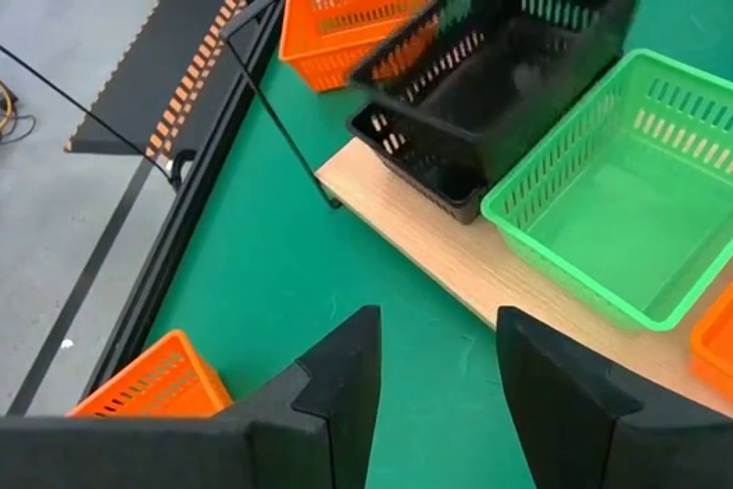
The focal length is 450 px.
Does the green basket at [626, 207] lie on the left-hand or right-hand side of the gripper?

The green basket at [626, 207]? right.

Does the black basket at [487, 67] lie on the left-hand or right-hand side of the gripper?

The black basket at [487, 67]? right.

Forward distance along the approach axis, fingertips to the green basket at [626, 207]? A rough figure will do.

Approx. 20 cm.

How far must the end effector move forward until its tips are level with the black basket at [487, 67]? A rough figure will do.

Roughly 28 cm.

